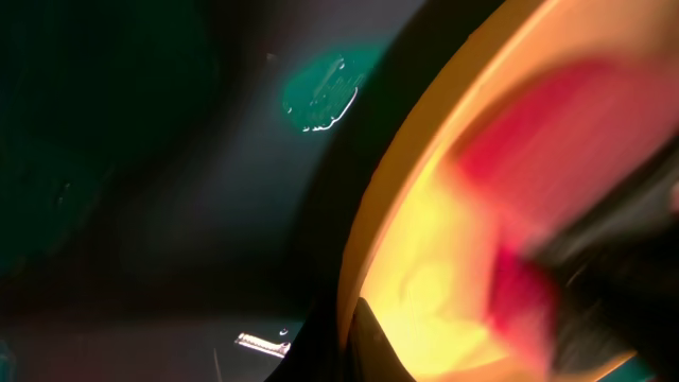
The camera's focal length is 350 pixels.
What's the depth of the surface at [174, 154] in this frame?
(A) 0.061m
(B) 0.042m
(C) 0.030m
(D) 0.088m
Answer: (A)
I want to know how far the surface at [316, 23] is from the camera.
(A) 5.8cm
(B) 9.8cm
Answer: (A)
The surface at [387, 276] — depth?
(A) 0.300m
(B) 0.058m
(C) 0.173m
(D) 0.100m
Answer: (D)
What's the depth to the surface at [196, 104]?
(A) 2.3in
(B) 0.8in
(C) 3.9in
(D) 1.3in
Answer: (A)
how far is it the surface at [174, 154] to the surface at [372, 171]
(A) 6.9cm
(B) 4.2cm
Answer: (B)
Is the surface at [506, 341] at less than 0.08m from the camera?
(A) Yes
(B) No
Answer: (B)
